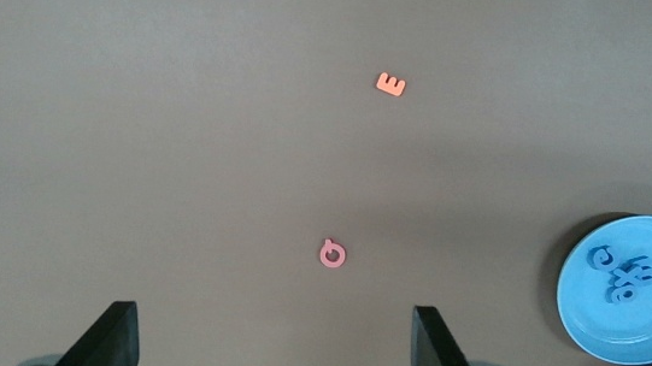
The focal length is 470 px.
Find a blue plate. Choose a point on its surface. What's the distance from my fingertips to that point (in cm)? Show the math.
Where the fingertips would meet: pixel (275, 328), depth ≈ 16.4 cm
Blue plate: pixel (623, 276), depth ≈ 59.2 cm
Forward = object depth - fingertip depth = 59.2 - 16.4 = 42.8 cm
Right of the fingertips ≈ 41.8 cm
Down from the fingertips ≈ 9.7 cm
Total distance = √(forward² + right² + down²) = √(42.8² + 41.8² + 9.7²) = 60.6 cm
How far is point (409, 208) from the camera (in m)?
0.603
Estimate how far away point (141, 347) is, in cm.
64.6
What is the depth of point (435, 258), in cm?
61.1
